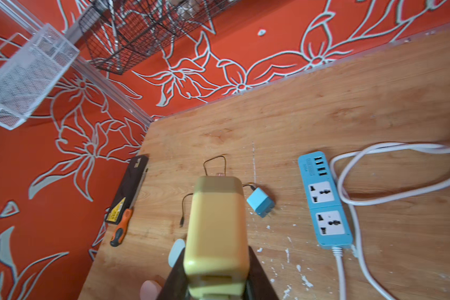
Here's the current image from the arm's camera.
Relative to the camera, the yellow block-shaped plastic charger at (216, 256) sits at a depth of 7 centimetres.
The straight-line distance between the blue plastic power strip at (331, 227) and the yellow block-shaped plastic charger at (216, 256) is 30 centimetres.
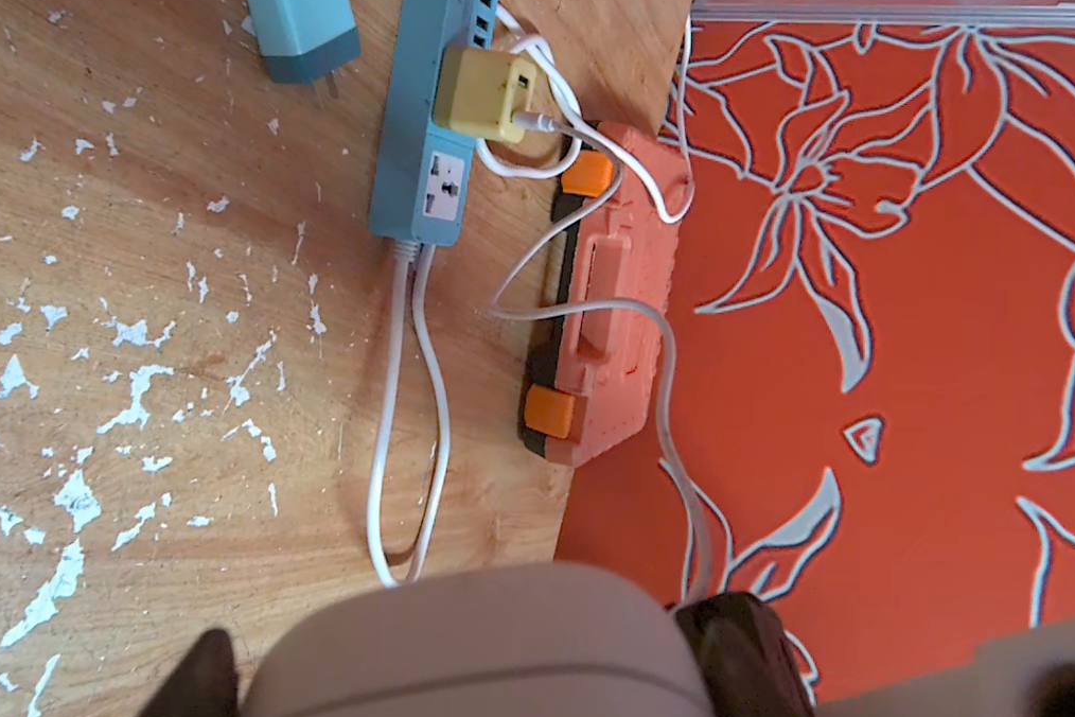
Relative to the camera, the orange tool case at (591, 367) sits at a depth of 58 centimetres.
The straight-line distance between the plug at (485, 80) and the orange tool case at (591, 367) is 29 centimetres.
